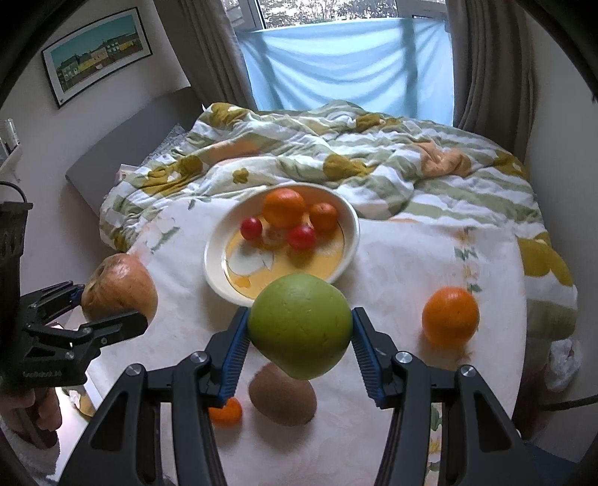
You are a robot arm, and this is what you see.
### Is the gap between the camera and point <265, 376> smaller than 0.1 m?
No.

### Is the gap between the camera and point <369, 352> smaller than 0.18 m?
Yes.

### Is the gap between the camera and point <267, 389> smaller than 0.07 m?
No.

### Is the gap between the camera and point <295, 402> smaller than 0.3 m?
Yes.

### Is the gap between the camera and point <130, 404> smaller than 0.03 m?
No.

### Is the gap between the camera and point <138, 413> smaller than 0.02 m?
No.

